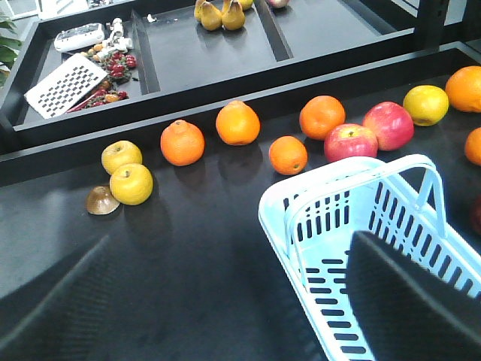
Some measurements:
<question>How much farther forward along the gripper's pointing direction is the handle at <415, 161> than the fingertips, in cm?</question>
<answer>25.7 cm</answer>
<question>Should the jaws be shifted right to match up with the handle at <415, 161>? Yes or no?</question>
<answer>Yes</answer>
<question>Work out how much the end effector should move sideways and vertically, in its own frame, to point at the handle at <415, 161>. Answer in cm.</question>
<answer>Right: 19.3 cm, down: 6.7 cm</answer>
